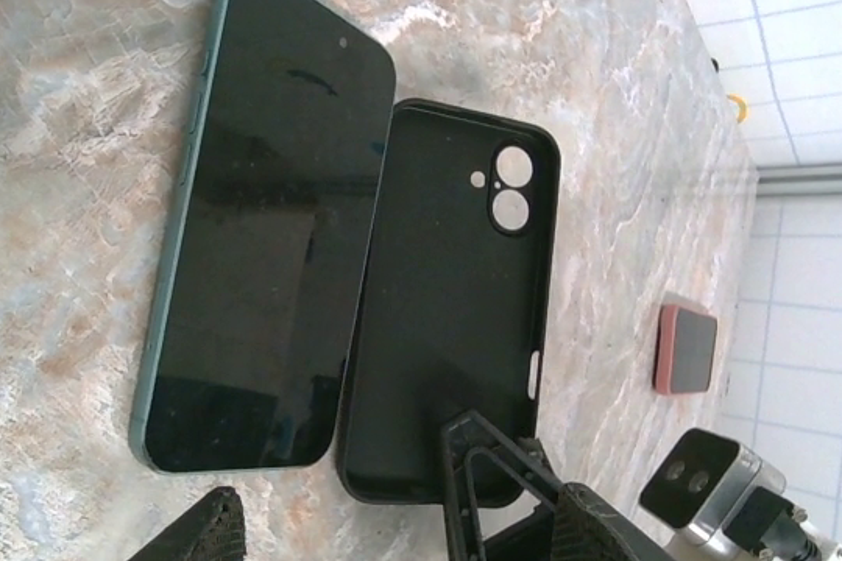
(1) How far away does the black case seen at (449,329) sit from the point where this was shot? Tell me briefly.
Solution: Looks like 240 mm.
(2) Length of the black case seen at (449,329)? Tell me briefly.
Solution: About 155 mm, I think.
